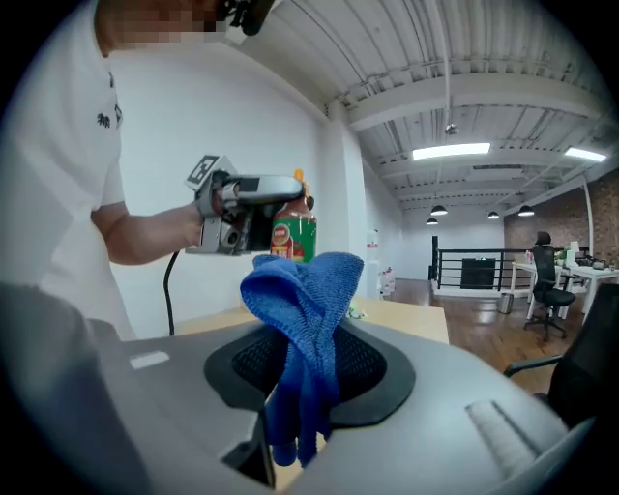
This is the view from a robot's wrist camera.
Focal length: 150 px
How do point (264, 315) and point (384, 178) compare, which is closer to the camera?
point (264, 315)
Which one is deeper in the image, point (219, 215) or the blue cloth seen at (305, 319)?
point (219, 215)
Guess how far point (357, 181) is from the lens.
156.5 cm
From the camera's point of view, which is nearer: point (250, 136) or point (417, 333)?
point (417, 333)
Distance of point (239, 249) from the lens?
20.7 cm
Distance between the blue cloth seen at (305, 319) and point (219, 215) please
16.7 cm
